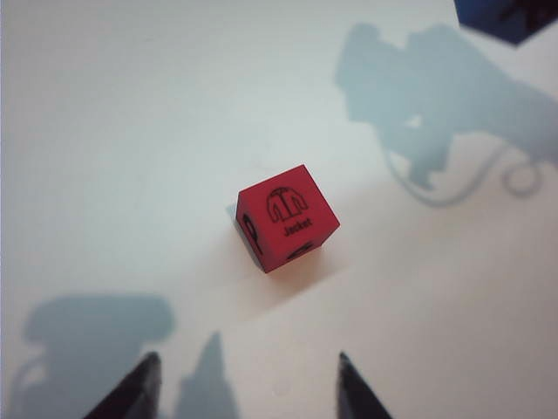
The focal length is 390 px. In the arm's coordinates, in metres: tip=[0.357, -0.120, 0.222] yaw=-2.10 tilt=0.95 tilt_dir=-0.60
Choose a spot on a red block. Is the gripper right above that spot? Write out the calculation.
Red block: pixel (286, 218)
Spot straight below the gripper: (238, 387)
Gap right in the picture ≈ 0.023 m
Gap up in the picture ≈ 0.101 m
Picture right, in the arm's axes = (cos(yaw), sin(yaw)) = (cos(-2.10), sin(-2.10)) = (-0.505, -0.863)
Picture up, in the arm's axes = (-sin(yaw), cos(yaw)) = (0.863, -0.505)
Move = gap right × picture right + gap up × picture up = 0.023 × (-0.505, -0.863) + 0.101 × (0.863, -0.505) = (0.076, -0.071) m
Goal = tip + move = (0.357, -0.120) + (0.076, -0.071) = (0.433, -0.191) m
Distance to move = √(0.076² + (-0.071)²) = 0.104 m
Lined up (within 0.02 m)? 0.104 ≥ 0.02, so no
